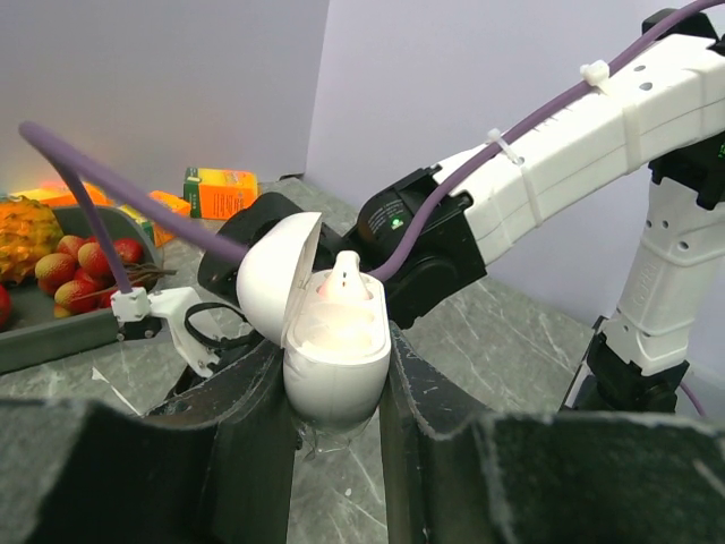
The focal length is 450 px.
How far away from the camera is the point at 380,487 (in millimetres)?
432

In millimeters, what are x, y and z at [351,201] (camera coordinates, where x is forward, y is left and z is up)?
(1018, 21, 169)

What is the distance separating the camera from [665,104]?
0.26m

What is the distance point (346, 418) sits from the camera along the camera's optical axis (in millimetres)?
98

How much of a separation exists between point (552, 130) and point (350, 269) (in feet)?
0.67

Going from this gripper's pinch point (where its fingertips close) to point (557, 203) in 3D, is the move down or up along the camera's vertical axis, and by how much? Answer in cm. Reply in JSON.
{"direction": "up", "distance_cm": 6.3}

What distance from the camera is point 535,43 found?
2.243ft

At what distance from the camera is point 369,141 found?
3.058 feet

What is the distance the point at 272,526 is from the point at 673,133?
30.8 cm

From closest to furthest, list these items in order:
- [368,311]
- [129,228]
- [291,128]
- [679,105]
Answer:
[368,311]
[679,105]
[129,228]
[291,128]

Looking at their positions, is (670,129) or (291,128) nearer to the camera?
(670,129)

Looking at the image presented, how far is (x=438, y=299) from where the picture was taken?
27.2 cm

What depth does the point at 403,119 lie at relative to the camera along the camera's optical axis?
2.842ft

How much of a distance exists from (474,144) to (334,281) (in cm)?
74.3

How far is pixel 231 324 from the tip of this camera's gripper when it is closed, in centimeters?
46.2

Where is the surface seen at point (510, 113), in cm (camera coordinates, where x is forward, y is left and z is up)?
(74.1, -25.1, 27.0)

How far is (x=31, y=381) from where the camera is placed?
454mm

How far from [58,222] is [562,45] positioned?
0.78 metres

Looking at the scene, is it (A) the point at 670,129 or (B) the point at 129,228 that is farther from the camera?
(B) the point at 129,228

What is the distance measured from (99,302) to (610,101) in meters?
0.53

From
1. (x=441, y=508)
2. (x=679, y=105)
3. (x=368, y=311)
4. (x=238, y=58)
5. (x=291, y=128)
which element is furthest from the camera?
(x=291, y=128)

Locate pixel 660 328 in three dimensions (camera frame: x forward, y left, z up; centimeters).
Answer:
(40.3, -27.5, -4.9)

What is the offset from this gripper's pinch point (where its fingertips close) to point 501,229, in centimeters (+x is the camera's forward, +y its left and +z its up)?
(12.4, -9.2, 4.6)

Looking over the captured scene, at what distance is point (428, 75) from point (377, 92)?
118 millimetres

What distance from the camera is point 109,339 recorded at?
505 mm

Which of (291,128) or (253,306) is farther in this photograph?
(291,128)

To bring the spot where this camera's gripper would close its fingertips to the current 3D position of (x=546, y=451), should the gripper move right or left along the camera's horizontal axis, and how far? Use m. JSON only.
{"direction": "right", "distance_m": 0.020}
